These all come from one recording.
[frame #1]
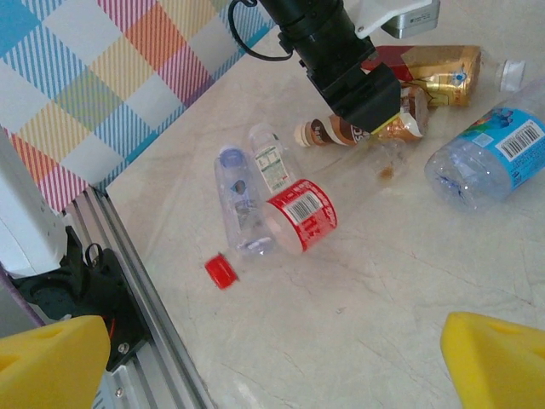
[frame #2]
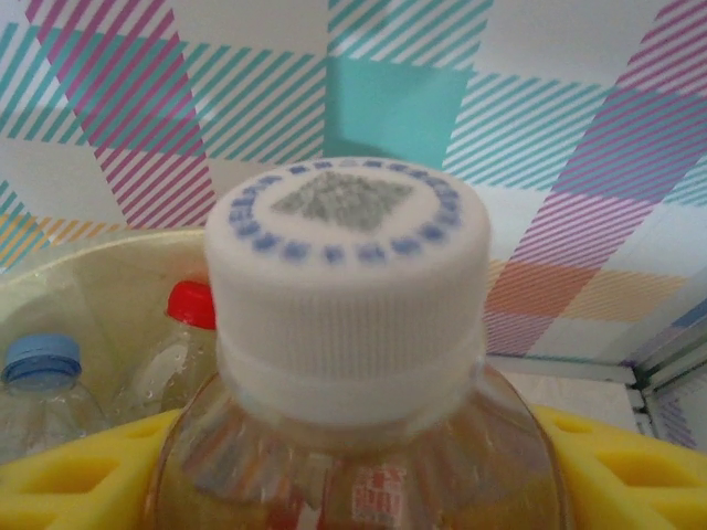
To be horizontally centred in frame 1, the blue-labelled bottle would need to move left.
